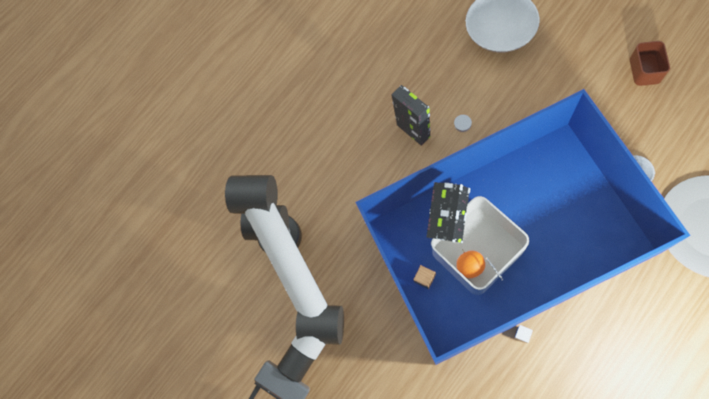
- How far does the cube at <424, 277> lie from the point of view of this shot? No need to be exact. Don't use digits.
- One hundred thirty-four centimetres.
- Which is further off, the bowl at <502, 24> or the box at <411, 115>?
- The bowl.
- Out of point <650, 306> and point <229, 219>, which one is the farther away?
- Point <229, 219>.
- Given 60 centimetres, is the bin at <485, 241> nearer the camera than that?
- No.
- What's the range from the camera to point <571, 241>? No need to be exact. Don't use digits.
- One hundred thirty-five centimetres.
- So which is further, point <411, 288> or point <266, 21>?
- Point <266, 21>.
